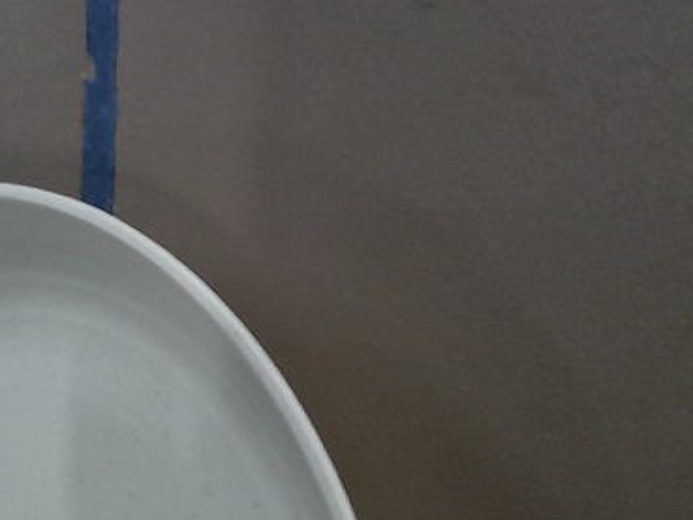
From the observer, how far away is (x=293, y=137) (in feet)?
0.603

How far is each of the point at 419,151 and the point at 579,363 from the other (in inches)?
1.99

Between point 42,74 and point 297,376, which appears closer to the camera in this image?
point 297,376

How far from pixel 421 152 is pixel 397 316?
3.3cm

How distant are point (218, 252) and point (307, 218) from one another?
22 mm

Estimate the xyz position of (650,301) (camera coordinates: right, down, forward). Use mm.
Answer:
(54, 7, 159)

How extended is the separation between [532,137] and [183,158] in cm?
7.6

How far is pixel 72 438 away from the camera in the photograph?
19.3cm

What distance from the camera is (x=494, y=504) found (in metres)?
0.165

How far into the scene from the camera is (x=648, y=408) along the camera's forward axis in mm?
158

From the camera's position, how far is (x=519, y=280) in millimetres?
166

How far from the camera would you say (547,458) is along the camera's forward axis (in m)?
0.163

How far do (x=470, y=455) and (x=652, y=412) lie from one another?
0.033m

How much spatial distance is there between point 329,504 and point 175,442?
0.041 metres

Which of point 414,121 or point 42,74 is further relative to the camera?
point 42,74

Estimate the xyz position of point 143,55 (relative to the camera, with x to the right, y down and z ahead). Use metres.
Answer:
(-0.047, -0.048, 0.198)

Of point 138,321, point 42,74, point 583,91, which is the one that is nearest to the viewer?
point 583,91

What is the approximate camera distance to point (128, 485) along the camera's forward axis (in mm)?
187

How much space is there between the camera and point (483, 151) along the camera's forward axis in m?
0.170

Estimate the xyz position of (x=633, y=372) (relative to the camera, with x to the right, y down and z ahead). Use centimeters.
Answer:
(5.1, 2.0, 15.9)

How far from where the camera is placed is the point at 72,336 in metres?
0.194

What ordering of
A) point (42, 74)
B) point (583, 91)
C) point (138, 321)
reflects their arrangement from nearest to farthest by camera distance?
point (583, 91)
point (138, 321)
point (42, 74)

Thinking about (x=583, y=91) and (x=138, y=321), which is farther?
(x=138, y=321)
